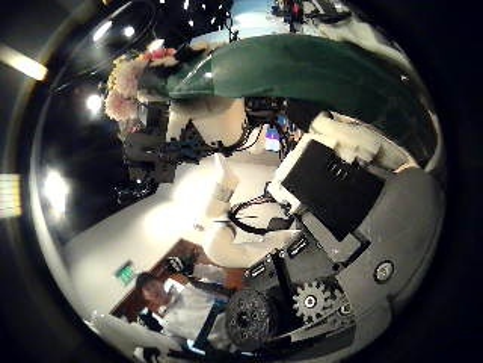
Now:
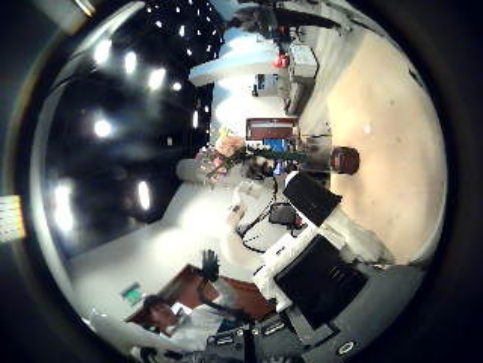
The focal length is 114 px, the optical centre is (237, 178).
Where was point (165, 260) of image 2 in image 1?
[158, 235]
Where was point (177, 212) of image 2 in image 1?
[169, 186]
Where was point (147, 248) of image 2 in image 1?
[140, 223]
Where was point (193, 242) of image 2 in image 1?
[185, 215]
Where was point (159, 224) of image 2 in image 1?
[152, 198]
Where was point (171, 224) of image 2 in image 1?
[164, 198]
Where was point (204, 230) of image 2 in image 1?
[197, 204]
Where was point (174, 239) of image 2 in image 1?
[167, 213]
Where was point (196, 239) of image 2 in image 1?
[189, 213]
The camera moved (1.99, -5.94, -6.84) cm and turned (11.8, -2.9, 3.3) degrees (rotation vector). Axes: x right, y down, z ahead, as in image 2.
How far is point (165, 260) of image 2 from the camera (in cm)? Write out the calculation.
In image 1: (158, 235)
Lens distortion: too large to triangulate
Estimated depth ~ 135.8 cm
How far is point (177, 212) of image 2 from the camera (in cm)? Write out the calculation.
In image 1: (169, 186)
Lens distortion: too large to triangulate
Estimated depth ~ 253.4 cm
